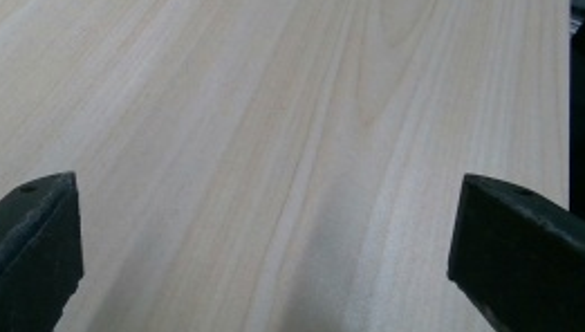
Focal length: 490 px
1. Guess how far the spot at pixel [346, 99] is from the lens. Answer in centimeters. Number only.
16.6
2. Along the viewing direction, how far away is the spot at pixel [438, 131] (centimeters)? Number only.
17.0
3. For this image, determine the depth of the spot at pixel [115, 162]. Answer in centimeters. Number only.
13.2
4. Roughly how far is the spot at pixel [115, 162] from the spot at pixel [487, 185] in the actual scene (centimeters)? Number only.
9.3
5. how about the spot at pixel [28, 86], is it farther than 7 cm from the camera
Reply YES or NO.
YES.
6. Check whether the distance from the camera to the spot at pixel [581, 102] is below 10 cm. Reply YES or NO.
NO.
